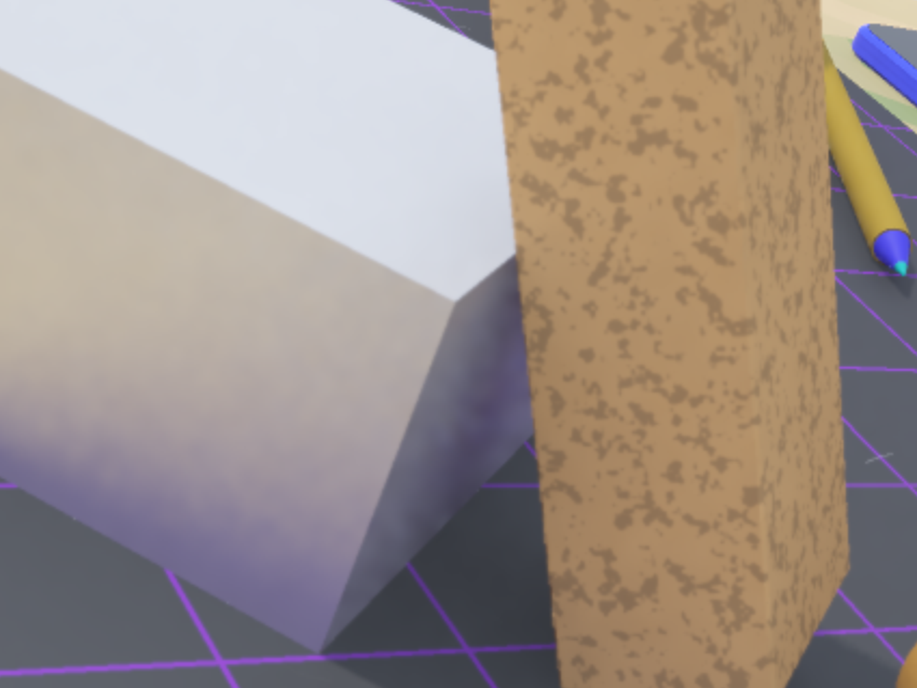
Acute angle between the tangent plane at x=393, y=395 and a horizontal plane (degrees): 90
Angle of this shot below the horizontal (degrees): 26
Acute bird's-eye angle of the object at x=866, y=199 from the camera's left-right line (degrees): 89
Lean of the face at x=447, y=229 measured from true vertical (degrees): 90
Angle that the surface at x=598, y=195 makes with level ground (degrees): 90
